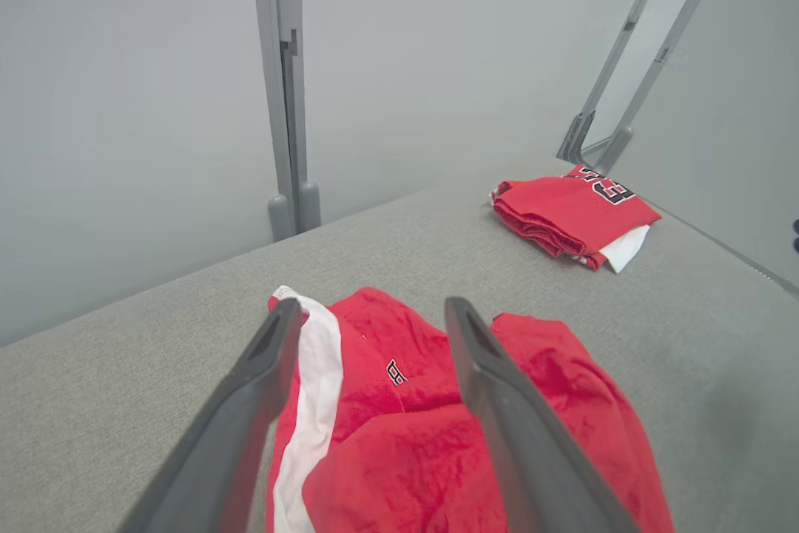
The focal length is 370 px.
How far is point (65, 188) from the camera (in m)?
0.463
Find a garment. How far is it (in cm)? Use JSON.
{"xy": [576, 213], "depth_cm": 44.4}
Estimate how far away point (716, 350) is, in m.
0.357
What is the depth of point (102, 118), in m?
0.443
